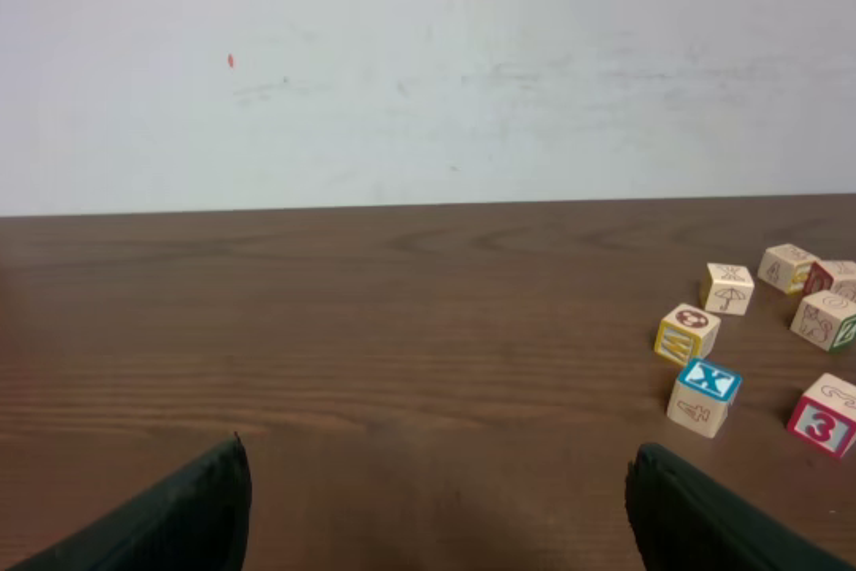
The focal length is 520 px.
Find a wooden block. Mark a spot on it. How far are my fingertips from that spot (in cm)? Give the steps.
Where the fingertips would meet: pixel (434, 469), depth ≈ 9.5 cm
Wooden block: pixel (828, 322), depth ≈ 35.9 cm
Ahead = object depth − fingertip depth = 35.9 − 9.5 = 26.4 cm
Right of the fingertips ≈ 27.4 cm
Down from the fingertips ≈ -0.8 cm
Straight-line distance = √(ahead² + right² + down²) = √(26.4² + 27.4² + (-0.8)²) = 38.1 cm
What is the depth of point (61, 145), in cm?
57.2
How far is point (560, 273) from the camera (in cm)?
47.0
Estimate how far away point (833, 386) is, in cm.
29.6
